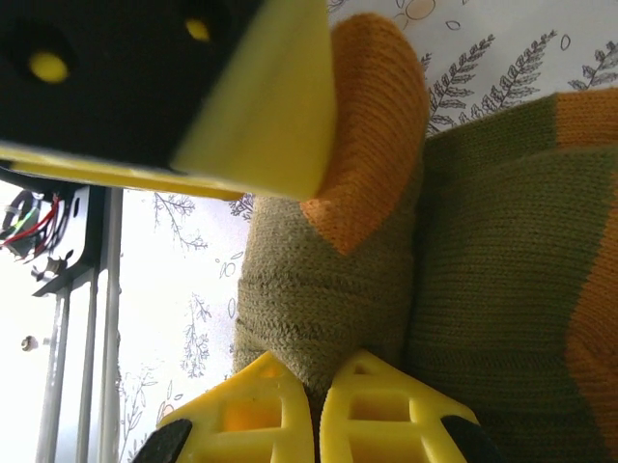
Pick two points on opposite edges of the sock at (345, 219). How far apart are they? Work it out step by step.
Real span ≈ 3.9 cm
Edges: (255, 203), (412, 232)
Apparent span = sqrt((412 - 255)^2 + (232 - 203)^2) = 160 px
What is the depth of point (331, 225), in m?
0.079
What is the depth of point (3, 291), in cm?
30.3
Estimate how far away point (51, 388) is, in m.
0.213
